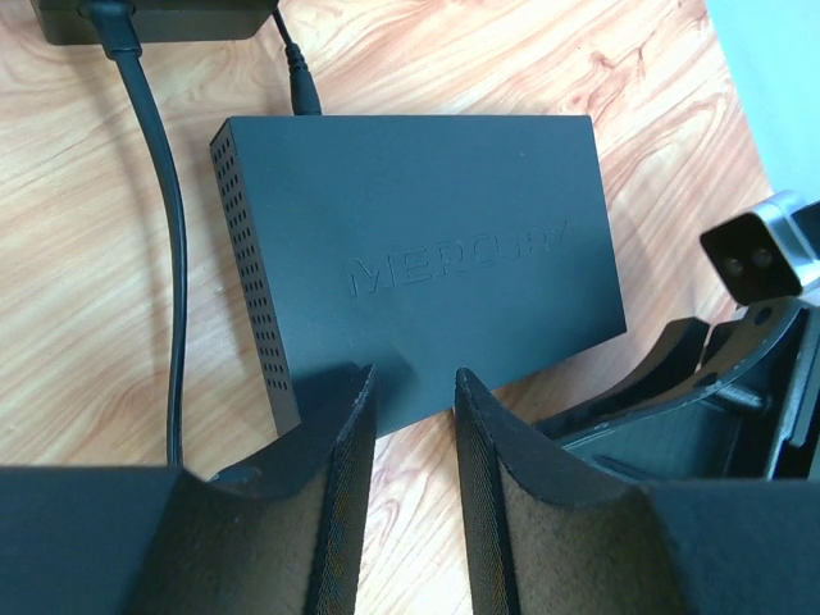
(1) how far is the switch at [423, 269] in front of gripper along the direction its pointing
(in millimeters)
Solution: The remaining forward travel before the fingers are even with the switch at [423, 269] is 36 millimeters.
